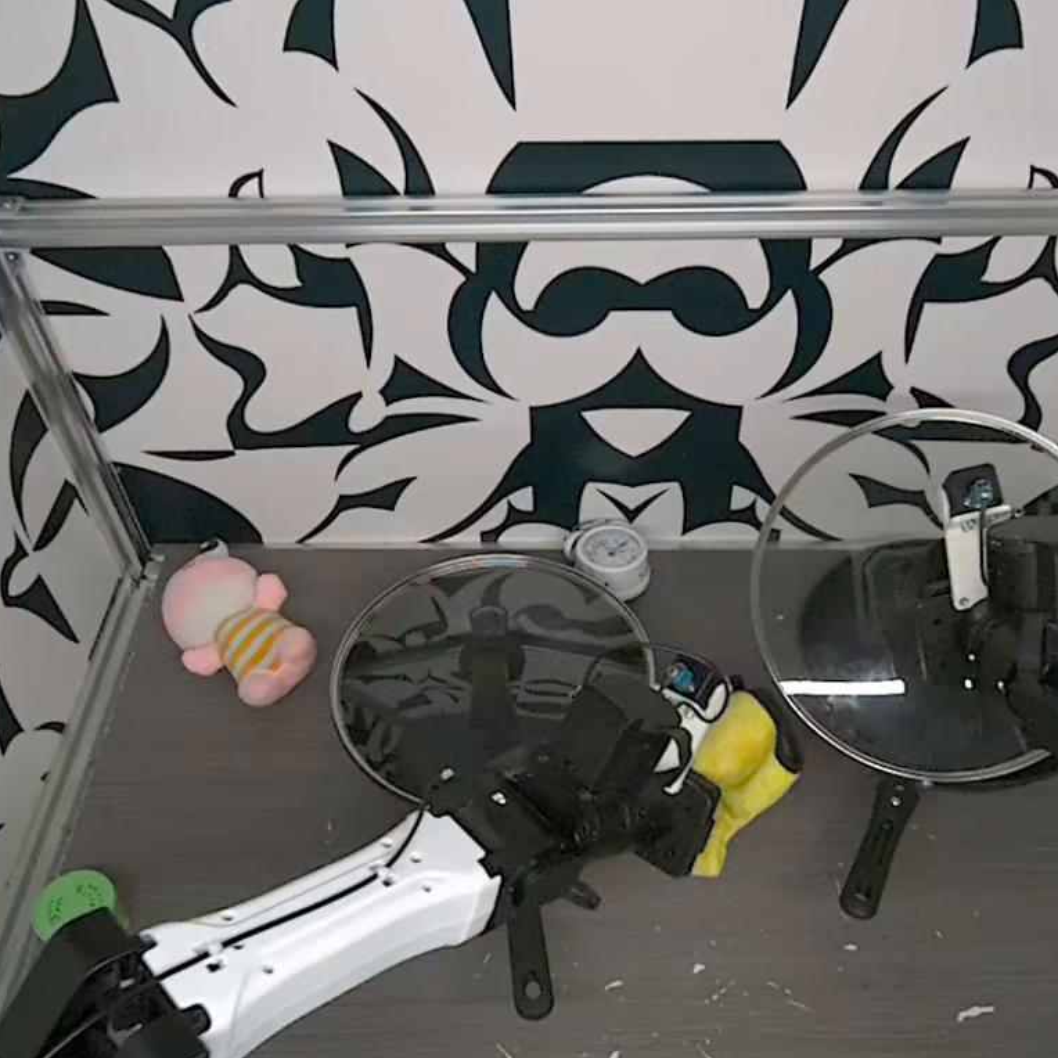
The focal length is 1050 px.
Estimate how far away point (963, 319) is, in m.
1.057
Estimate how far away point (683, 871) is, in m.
0.726
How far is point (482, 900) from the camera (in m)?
0.556
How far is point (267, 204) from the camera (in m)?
0.952
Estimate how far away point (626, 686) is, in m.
0.652
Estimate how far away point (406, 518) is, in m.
1.248
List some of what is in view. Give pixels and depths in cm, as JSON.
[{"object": "pink plush toy", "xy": [229, 616], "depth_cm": 108.0}]
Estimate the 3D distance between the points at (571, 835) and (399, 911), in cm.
13.1
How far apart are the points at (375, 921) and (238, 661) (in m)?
0.611
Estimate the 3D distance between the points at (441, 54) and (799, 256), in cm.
37.2
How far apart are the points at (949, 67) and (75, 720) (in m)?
1.056
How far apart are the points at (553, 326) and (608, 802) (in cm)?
58.2
